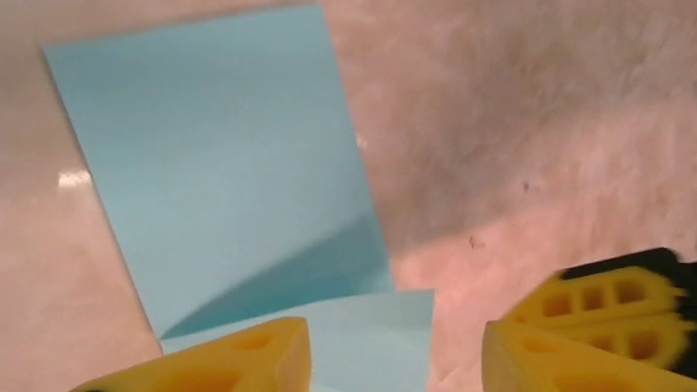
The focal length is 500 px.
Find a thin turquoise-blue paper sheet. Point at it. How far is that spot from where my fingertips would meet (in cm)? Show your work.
Where the fingertips would meet: at (397, 342), depth ~ 9.4 cm
Thin turquoise-blue paper sheet: at (211, 124), depth ~ 17.6 cm
Ahead = object depth - fingertip depth = 17.6 - 9.4 = 8.2 cm
Right of the fingertips ~ -6.5 cm
Down from the fingertips ~ -4.7 cm
Total distance = sqrt(ahead**2 + right**2 + down**2) = sqrt(8.2**2 + (-6.5)**2 + (-4.7)**2) = 11.5 cm
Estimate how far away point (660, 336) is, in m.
0.132
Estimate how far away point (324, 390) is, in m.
0.205
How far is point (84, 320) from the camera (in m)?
0.152
